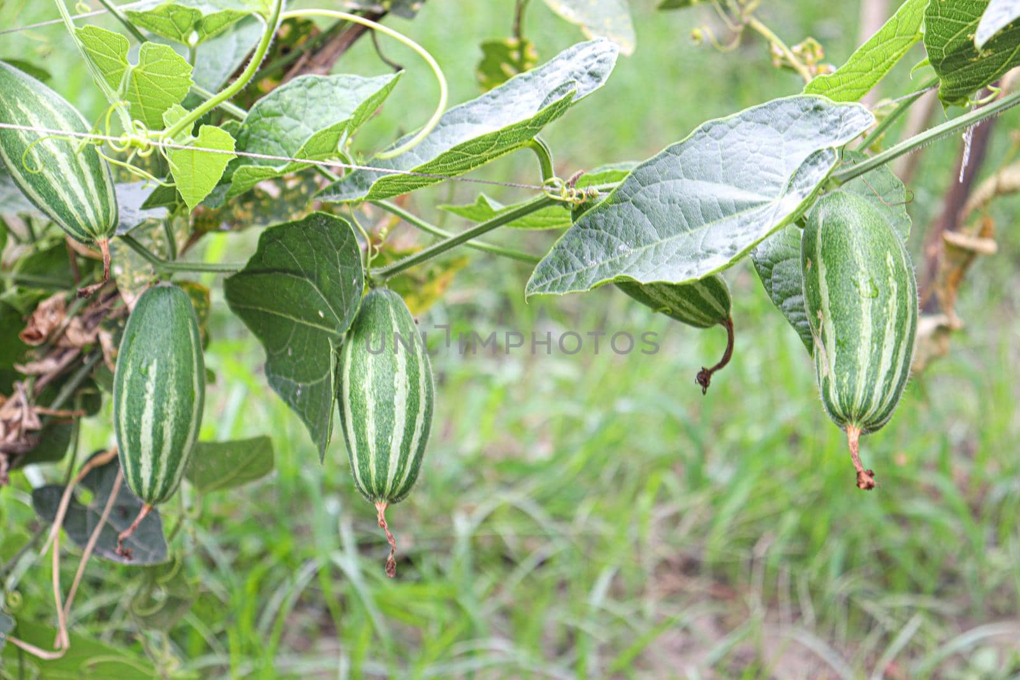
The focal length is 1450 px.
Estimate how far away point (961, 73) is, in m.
0.472
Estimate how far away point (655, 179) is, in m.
0.461
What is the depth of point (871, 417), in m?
0.447
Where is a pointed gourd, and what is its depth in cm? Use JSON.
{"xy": [858, 314], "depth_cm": 44.5}
